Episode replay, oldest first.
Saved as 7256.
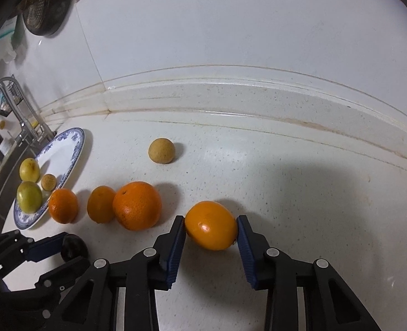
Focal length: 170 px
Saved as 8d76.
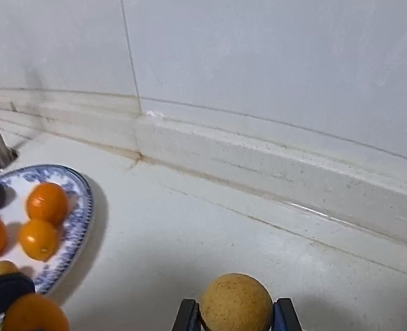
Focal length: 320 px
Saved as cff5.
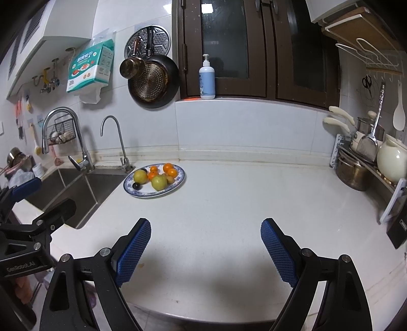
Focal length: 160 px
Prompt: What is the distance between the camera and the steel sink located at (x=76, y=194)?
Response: 50.1cm from the camera.

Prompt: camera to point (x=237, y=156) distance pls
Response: Point (x=237, y=156) sits about 62.5cm away.

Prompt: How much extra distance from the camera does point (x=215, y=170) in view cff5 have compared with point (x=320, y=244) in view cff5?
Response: About 31.6cm.

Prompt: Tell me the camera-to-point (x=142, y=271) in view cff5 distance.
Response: 24.0cm from the camera.

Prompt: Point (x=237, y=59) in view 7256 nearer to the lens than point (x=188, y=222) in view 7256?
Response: no

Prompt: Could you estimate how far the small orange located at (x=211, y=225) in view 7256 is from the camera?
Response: Its depth is about 9.9cm.

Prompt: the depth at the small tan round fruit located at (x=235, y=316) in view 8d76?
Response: Around 10.1cm.

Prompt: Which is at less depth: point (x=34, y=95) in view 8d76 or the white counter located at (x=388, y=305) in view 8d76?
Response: Should be the white counter located at (x=388, y=305) in view 8d76.

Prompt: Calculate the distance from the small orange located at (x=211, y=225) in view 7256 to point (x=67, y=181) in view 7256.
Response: It's about 21.7cm.

